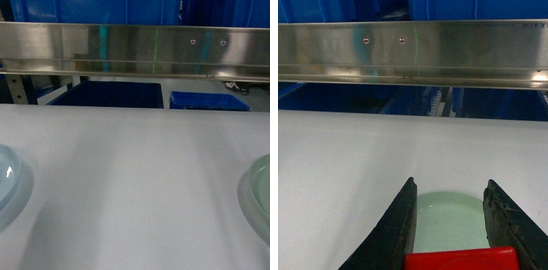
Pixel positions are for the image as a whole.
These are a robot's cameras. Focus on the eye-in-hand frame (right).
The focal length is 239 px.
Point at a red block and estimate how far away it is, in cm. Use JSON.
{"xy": [462, 259], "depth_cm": 6.9}
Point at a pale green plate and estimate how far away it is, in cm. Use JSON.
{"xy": [447, 219], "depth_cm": 30.4}
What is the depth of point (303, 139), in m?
0.446
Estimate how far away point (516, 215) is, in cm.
7.5
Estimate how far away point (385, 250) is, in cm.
6.3
